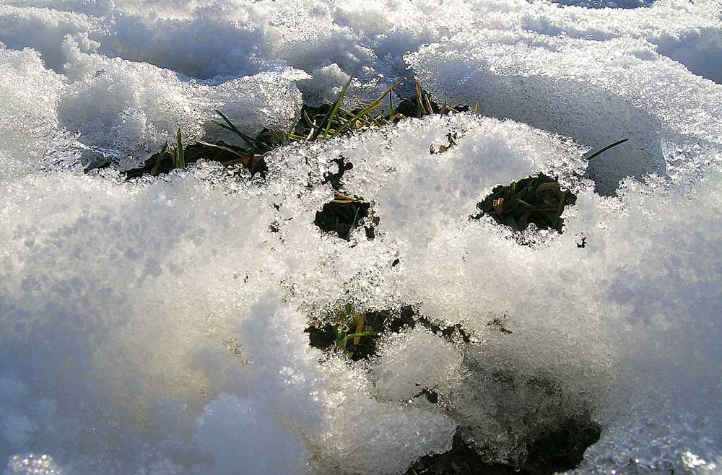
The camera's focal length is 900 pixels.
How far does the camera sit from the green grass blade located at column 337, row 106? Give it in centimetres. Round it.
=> 74
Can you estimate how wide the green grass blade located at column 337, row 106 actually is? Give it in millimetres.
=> 4
